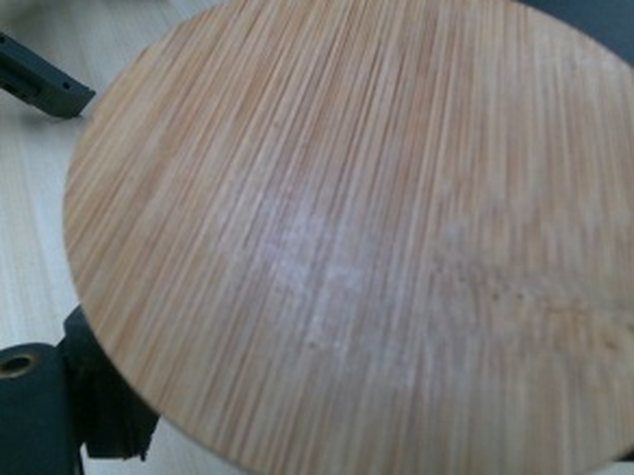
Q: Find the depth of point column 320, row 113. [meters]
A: 0.075 m.
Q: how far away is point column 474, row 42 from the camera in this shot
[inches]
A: 3.3 in.
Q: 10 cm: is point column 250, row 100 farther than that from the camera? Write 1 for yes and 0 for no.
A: 0
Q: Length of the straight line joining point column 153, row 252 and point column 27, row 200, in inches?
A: 6.2 in.
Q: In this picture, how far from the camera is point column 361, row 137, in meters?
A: 0.072 m.
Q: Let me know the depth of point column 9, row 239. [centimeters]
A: 17.9 cm.
